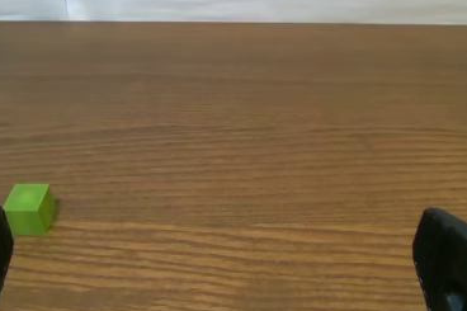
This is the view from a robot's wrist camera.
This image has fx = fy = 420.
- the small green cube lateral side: left
